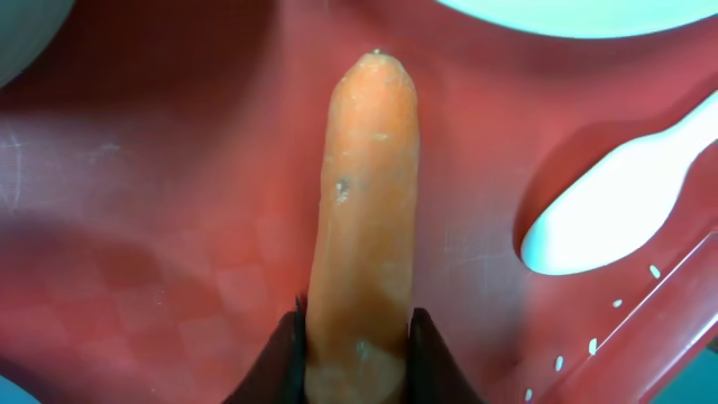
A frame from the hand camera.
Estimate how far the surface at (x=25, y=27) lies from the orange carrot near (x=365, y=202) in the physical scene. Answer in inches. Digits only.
2.8
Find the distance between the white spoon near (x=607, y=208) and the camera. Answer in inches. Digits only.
4.1
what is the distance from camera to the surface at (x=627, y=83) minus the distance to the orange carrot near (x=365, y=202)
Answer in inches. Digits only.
1.0
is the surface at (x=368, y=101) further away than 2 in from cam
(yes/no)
yes
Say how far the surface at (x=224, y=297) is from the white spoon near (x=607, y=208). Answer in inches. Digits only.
4.3
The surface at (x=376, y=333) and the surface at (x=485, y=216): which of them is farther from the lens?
surface at (x=485, y=216)
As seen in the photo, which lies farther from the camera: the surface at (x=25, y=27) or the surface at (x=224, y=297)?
surface at (x=224, y=297)
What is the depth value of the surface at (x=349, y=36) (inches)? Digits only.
3.2
